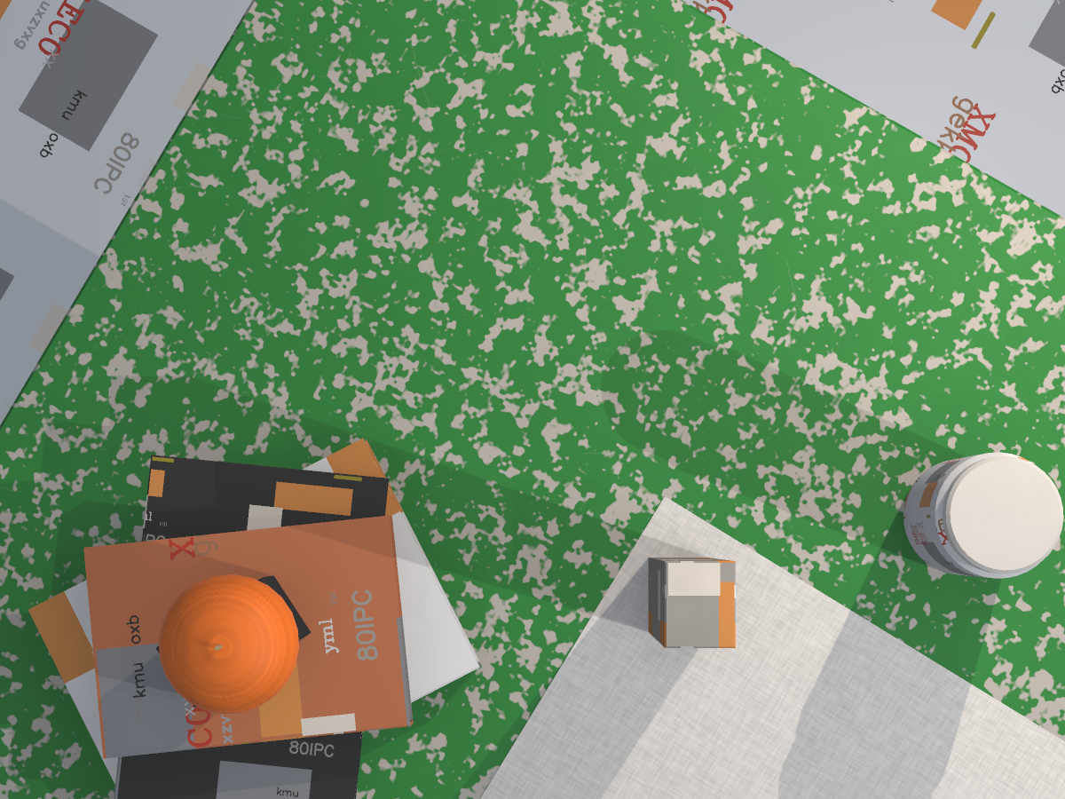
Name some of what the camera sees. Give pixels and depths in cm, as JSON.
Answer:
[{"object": "jar", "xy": [983, 516], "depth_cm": 121.6}]

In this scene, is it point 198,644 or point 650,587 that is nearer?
point 198,644

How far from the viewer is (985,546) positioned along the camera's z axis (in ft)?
3.99

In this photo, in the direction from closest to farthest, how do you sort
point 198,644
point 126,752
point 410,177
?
point 198,644
point 126,752
point 410,177

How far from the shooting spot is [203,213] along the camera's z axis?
136.5 cm

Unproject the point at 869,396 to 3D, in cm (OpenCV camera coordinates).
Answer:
(20.0, -0.2, 135.6)

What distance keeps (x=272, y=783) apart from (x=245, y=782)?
0.01 m

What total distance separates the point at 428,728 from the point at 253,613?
8.28 inches

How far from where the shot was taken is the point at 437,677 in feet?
4.32

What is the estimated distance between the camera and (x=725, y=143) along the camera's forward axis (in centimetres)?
136.6

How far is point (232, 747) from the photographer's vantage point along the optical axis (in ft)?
4.28

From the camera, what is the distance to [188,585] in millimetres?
1287

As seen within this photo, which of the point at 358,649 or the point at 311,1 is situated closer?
the point at 358,649

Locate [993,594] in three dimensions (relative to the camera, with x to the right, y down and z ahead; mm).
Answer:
(273, 115, 1349)

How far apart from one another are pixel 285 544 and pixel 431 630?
3.99 inches

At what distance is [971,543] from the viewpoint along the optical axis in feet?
3.99

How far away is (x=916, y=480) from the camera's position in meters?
1.34

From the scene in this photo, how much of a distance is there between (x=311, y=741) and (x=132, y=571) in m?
0.14
